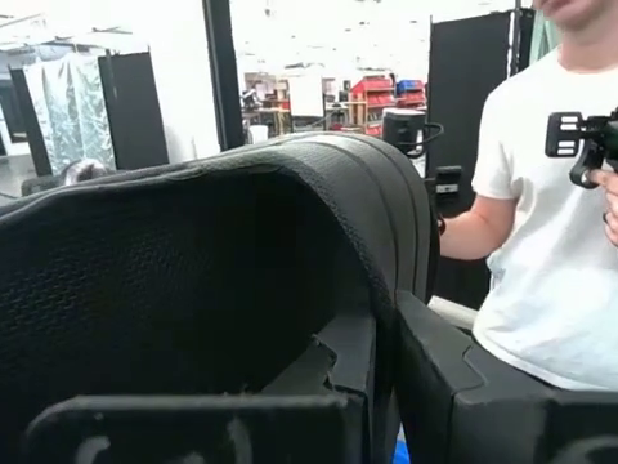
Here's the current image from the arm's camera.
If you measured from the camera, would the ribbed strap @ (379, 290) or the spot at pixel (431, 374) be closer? the spot at pixel (431, 374)
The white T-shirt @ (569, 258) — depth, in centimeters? 57.6cm
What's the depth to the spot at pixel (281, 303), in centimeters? 15.8cm
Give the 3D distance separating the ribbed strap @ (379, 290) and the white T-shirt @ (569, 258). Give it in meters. 0.609m
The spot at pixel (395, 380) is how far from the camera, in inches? 3.4in
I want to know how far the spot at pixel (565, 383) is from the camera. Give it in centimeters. 59.1cm
